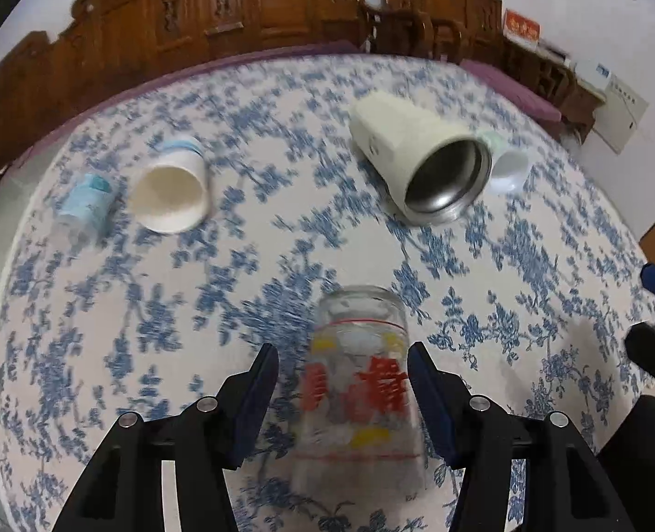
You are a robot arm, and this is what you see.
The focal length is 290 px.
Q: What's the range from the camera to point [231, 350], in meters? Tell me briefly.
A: In this image, the depth of point [231, 350] is roughly 0.178 m.
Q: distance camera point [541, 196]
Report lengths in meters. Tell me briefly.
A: The distance from the camera to point [541, 196] is 0.282 m.
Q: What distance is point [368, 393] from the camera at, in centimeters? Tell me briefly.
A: Looking through the camera, point [368, 393] is about 11.8 cm away.
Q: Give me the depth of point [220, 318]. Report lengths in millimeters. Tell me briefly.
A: Point [220, 318] has a depth from the camera of 190 mm.
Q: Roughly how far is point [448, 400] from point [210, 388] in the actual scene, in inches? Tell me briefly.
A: Point [448, 400] and point [210, 388] sit about 5.9 in from each other.
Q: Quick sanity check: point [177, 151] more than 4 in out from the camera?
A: Yep
